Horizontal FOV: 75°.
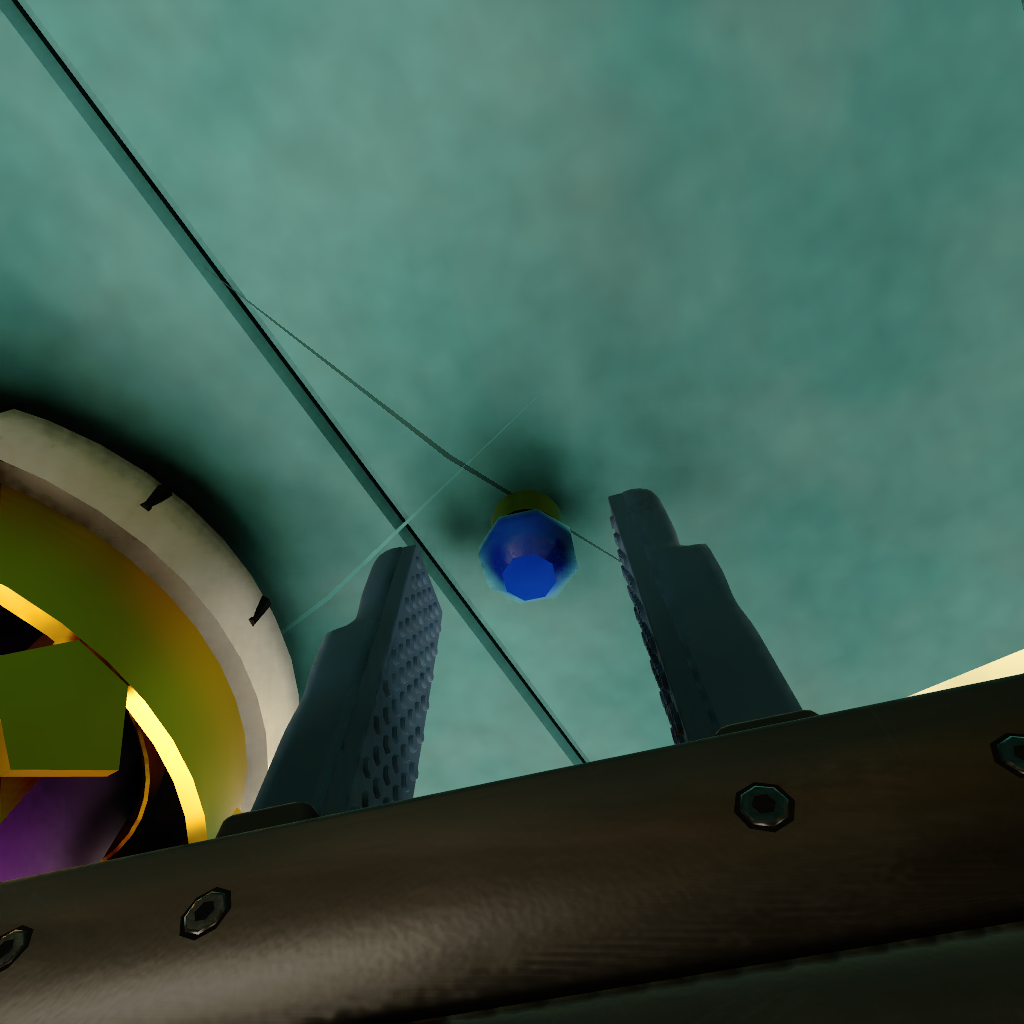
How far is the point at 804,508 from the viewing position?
0.166 metres

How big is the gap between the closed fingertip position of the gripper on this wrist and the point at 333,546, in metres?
0.052

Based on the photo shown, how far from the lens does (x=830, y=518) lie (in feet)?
0.550

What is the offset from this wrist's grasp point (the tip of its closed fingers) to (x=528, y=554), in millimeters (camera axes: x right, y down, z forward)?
(1, -1, -11)

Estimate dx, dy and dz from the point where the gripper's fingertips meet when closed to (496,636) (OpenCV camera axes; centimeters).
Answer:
(-0.7, 2.4, 3.1)

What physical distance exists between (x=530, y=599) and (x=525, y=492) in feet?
0.097

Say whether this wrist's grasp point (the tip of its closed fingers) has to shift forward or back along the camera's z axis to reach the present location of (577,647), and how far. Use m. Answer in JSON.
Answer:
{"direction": "forward", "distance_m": 0.032}

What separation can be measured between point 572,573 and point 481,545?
0.85 inches

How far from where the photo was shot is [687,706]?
3.32 inches

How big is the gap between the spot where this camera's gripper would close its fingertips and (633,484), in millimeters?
34

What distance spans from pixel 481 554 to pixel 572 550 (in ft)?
0.067

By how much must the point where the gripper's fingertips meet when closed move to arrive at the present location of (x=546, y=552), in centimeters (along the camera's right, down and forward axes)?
(0.5, -0.2, -1.0)

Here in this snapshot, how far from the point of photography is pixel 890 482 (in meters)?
0.163

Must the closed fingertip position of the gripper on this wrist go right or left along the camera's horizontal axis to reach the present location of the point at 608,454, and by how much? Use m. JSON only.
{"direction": "right", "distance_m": 0.021}

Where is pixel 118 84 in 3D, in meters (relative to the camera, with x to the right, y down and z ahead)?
(-0.076, -0.082, 0.128)

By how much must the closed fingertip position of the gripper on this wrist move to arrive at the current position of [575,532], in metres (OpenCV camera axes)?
(0.014, -0.005, 0.017)

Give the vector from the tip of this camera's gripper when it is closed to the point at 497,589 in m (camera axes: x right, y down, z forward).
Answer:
(-0.005, 0.007, -0.003)

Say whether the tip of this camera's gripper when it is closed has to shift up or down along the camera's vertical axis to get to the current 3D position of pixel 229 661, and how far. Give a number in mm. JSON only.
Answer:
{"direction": "down", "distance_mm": 26}

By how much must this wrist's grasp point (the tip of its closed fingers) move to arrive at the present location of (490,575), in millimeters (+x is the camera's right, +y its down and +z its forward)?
(-7, 4, -4)

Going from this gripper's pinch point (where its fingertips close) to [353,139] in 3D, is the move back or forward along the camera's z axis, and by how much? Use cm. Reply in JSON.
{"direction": "back", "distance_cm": 2.1}
